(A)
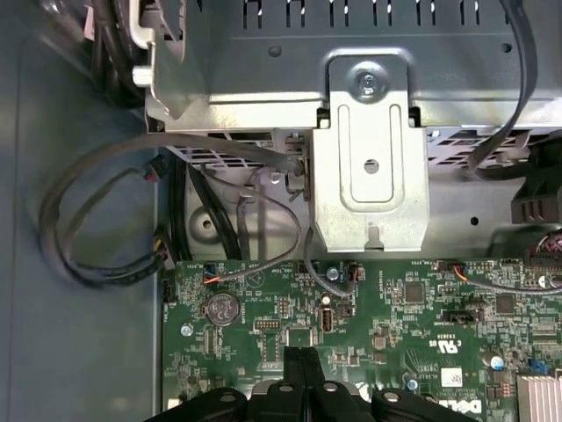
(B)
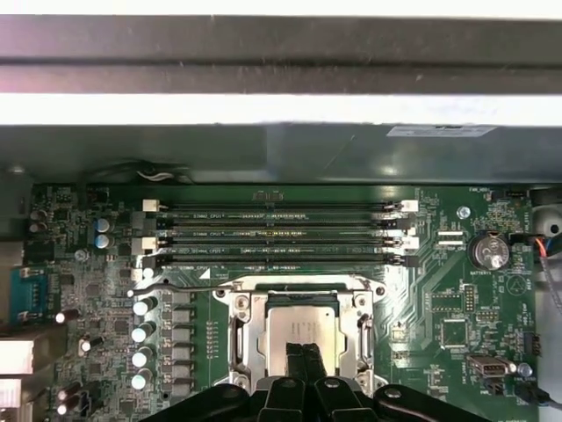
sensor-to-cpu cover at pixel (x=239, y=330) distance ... 7.8 in.
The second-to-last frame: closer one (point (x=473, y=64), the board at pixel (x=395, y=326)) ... Point (x=473, y=64).
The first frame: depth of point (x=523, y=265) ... 8.7 in.
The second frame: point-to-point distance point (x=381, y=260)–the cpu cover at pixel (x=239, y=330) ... 3.6 in.
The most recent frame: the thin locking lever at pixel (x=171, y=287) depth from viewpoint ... 7.9 in.
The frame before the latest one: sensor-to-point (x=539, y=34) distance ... 5.9 in.
